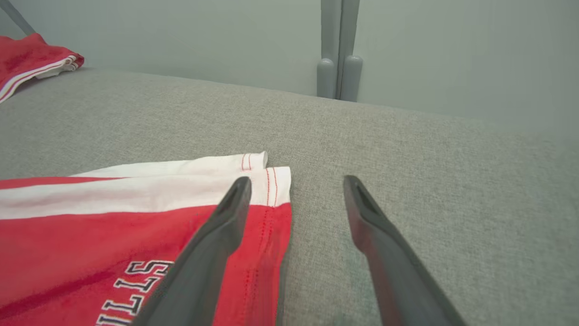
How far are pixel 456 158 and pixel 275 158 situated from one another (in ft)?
0.49

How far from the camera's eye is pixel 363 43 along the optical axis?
468 millimetres

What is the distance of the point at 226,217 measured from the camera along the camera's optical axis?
0.270ft

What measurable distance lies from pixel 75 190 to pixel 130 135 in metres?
0.08

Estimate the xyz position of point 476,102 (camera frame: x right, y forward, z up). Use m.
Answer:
(0.403, 0.492, 0.131)

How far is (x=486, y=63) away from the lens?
42.5 centimetres

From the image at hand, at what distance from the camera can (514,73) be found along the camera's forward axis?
0.42 m

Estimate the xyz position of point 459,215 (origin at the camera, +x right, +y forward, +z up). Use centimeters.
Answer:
(11.5, 15.5, -3.6)

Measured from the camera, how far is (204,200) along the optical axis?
0.536 ft

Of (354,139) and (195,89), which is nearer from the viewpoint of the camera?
(354,139)

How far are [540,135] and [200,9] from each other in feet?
1.96

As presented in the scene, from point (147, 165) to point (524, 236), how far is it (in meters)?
0.28

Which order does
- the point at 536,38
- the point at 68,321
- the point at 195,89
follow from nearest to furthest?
the point at 68,321 → the point at 195,89 → the point at 536,38

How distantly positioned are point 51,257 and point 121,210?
4.6cm

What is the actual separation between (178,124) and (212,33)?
40.1 cm

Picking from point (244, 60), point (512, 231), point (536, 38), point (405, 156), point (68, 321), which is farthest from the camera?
point (244, 60)

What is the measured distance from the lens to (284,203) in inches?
6.27

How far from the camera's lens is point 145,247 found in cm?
13.9

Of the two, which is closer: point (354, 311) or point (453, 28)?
point (354, 311)

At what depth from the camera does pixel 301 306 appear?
129 mm

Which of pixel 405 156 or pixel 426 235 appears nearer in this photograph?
pixel 426 235

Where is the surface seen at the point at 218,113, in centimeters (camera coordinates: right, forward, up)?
(-7.6, 24.5, 5.3)

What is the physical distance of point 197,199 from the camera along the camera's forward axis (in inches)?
6.45
